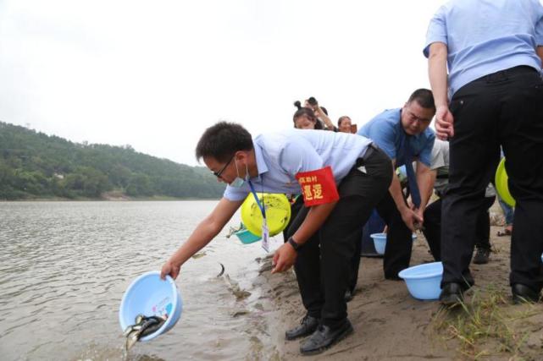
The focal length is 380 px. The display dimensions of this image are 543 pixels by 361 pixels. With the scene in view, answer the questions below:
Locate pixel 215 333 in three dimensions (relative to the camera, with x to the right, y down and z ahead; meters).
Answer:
(-0.47, 1.28, 3.18)

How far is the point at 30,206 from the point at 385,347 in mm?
35841

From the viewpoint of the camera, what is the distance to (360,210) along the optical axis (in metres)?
2.22

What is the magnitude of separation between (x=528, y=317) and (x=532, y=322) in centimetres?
6

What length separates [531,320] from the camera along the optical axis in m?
1.72

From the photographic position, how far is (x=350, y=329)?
7.64 feet

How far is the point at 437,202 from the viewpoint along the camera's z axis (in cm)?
320

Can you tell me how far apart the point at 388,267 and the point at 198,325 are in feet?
5.81

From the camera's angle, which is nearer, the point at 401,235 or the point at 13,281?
the point at 401,235

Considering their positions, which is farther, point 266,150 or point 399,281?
point 399,281

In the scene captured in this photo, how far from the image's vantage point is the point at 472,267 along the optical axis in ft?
11.0

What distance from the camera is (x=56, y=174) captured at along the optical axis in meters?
62.0

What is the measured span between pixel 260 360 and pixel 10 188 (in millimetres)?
58009

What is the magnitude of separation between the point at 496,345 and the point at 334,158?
1.22m

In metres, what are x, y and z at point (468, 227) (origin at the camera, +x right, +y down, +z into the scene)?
(1.05, 0.25, 2.01)

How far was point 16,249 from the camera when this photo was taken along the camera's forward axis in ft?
26.3

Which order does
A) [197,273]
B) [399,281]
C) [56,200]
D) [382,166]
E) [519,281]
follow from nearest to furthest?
[519,281]
[382,166]
[399,281]
[197,273]
[56,200]

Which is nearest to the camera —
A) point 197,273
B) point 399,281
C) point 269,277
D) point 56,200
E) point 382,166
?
point 382,166

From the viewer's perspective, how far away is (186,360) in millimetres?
2646

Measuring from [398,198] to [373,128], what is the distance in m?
0.59

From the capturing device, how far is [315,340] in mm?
2244

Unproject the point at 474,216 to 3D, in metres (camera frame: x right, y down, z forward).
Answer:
(1.09, 0.19, 2.04)

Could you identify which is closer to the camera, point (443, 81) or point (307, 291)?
point (443, 81)
